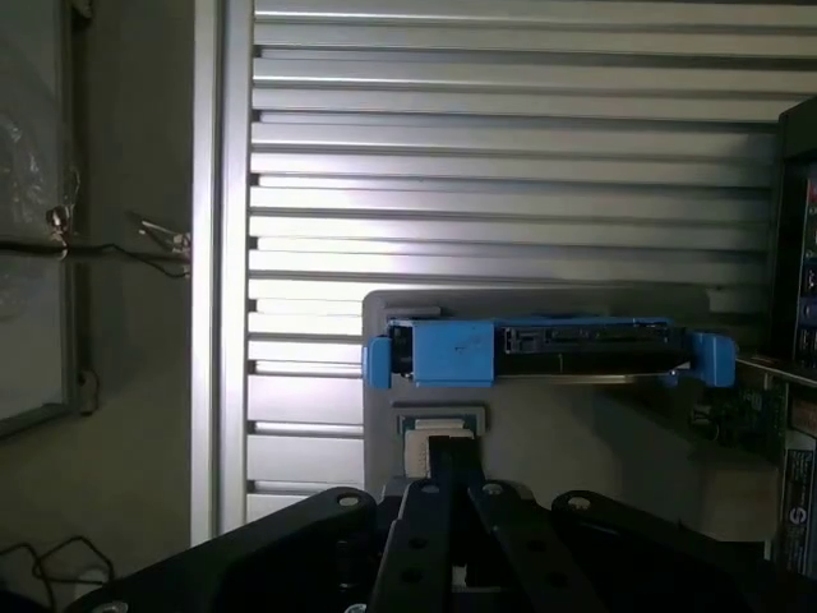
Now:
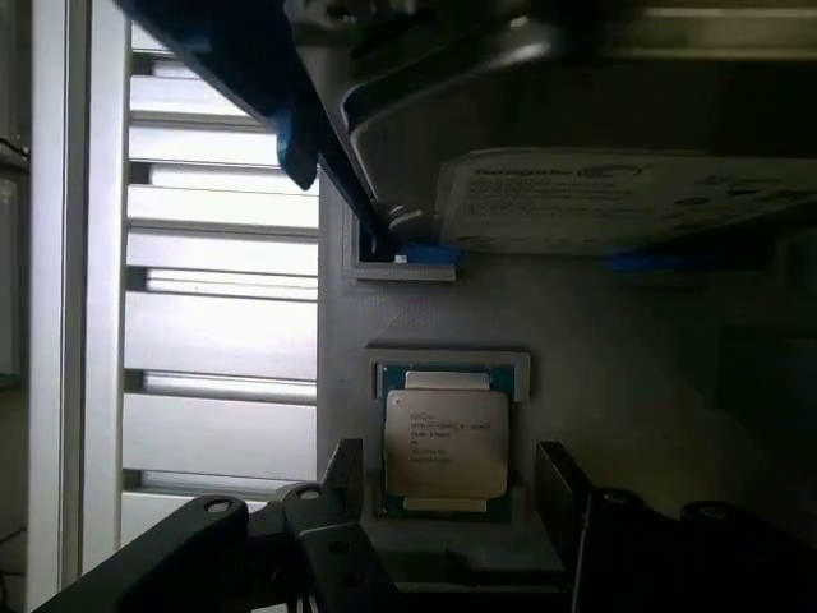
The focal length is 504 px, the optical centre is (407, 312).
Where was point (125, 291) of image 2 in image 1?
[248, 374]
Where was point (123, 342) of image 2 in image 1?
[246, 404]
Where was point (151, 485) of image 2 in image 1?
[261, 489]
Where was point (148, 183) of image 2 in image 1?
[260, 309]
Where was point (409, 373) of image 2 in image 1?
[417, 421]
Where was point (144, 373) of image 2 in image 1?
[256, 422]
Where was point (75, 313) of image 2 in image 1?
[216, 386]
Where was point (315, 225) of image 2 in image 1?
[360, 333]
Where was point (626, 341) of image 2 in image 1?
[541, 398]
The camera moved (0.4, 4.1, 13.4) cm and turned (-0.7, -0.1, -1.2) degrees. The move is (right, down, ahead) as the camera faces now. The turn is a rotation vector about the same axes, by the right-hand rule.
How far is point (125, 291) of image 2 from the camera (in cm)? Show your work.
Same point in image 1: (248, 374)
Lens distortion: small
With the camera's turn undone = (248, 374) rotated by (0.7, 0.1, 1.2) degrees = (248, 364)
Shift in x = 248 − 125 = 123 px
Pixels from centre = 248 − 407 = -159 px
Depth = (focal length × move right − pixels from centre × move ahead) ÷ shift = (504 × 0.4 − (-159) × 13.4) ÷ 123 = (201.6 − (-2130.6)) ÷ 123 = 2332.2 ÷ 123 = 19.0 cm
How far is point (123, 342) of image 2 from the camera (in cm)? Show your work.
Same point in image 1: (246, 404)
Lens distortion: small
With the camera's turn undone = (246, 404) rotated by (0.7, 0.1, 1.2) degrees = (245, 394)
Shift in x = 245 − 123 = 122 px
Pixels from centre = 245 − 407 = -162 px
Depth = (focal length × move right − pixels from centre × move ahead) ÷ shift = (504 × 0.4 − (-162) × 13.4) ÷ 122 = (201.6 − (-2170.8)) ÷ 122 = 2372.4 ÷ 122 = 19.4 cm
